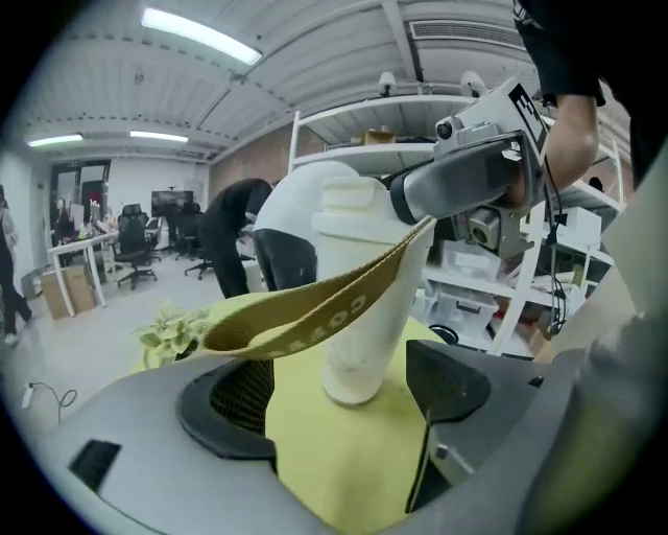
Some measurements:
the surface at column 255, row 236-the surface at column 281, row 157 closer to camera = The surface at column 255, row 236.
camera range to the surface at column 197, row 249 = 182 cm.
distance the surface at column 281, row 157 to the surface at column 197, row 249 = 197 cm.
lens-to-surface at column 273, row 223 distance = 59 cm.
closest to lens, the surface at column 307, row 242 or the surface at column 457, row 265 = The surface at column 307, row 242.
